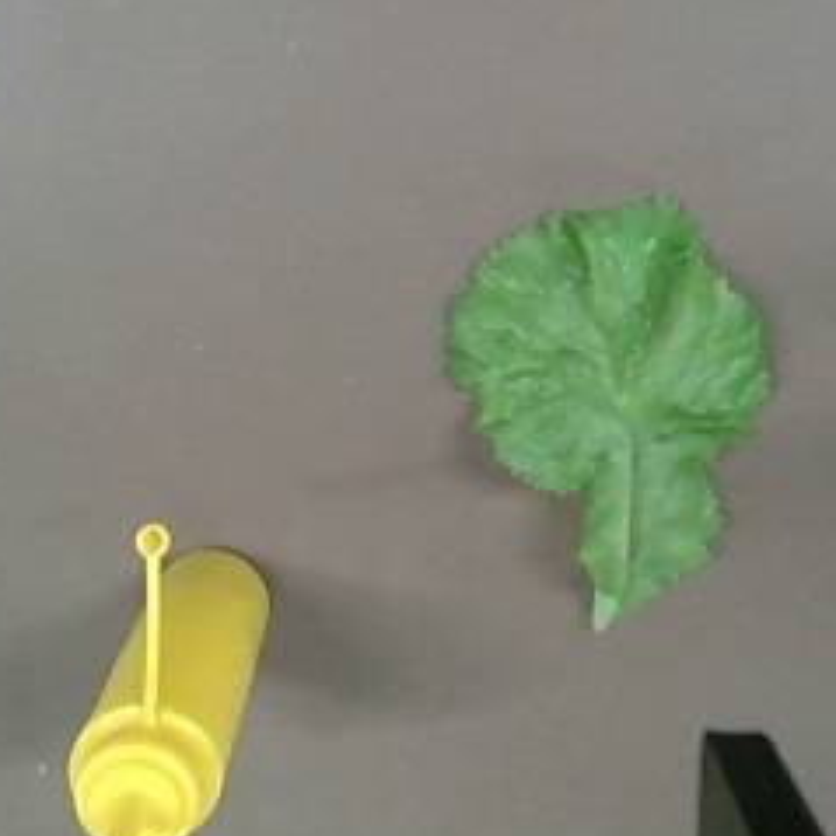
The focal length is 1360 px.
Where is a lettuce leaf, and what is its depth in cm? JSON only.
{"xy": [613, 355], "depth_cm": 51.6}
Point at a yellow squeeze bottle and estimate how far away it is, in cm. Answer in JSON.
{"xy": [155, 746], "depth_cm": 40.4}
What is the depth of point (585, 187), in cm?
52.3
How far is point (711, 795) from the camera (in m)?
0.140
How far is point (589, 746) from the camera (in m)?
0.559
